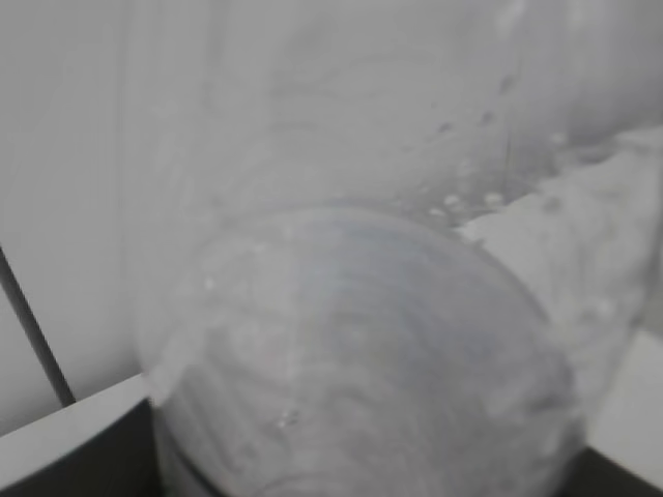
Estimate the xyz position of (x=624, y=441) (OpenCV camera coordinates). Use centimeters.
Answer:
(14.5, 10.4, 25.6)

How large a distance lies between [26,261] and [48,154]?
5.8 cm

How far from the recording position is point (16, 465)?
24.8cm

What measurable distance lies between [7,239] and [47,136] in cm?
5.7

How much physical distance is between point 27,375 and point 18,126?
0.13m

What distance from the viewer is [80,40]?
255 millimetres

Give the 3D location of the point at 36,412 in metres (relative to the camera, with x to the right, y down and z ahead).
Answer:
(-0.167, 0.100, 0.288)

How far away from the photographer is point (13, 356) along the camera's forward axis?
0.917 feet

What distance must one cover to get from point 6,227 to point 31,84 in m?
0.07

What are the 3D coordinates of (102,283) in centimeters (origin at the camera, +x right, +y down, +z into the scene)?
(-13.6, 2.8, 29.9)

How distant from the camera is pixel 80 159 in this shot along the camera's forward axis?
0.27 m

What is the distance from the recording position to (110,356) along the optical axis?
31.3 centimetres

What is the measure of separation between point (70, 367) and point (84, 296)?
4.3 centimetres

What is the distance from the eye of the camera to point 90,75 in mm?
265

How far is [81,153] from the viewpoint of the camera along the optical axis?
0.896ft

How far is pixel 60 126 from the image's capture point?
26.5 centimetres

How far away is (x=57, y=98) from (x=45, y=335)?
132 millimetres

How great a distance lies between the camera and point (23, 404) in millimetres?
283
